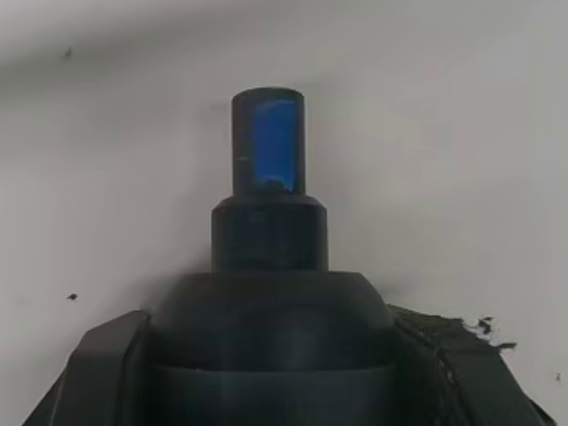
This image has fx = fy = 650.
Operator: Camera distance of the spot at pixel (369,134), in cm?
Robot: Approximately 11 cm.
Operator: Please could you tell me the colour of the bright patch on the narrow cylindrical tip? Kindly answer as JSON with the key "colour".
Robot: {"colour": "blue"}
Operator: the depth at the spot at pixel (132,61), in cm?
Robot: About 11 cm.
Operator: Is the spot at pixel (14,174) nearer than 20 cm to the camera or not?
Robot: yes
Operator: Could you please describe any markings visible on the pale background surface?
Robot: The pale surface has a few small dark specks scattered on it.
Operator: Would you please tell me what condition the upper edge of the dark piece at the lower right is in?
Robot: Its upper edge looks ragged and frayed.
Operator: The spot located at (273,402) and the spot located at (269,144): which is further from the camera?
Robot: That would be the spot located at (269,144).
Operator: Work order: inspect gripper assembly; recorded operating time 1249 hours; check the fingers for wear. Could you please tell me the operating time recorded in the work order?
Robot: The recorded operating time is 1249 hours.
